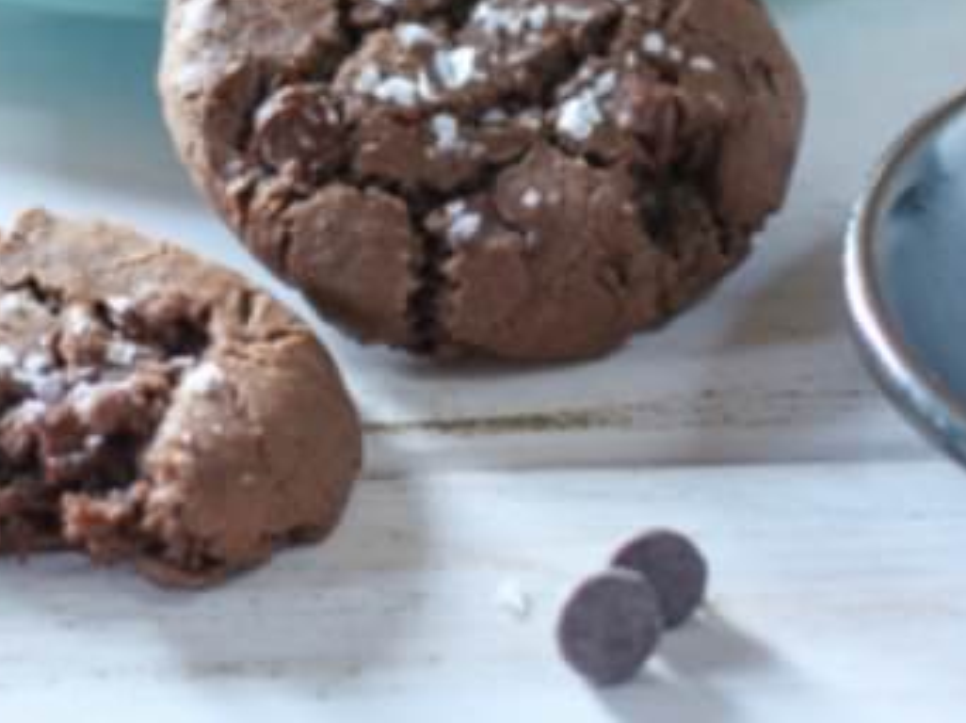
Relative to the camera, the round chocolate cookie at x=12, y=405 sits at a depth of 44 cm.
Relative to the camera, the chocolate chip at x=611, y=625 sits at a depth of 43 cm.
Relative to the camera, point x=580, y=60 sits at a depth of 47 cm.
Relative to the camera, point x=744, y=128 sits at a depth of 47 cm.
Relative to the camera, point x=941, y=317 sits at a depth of 44 cm.
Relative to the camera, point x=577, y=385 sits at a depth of 47 cm.
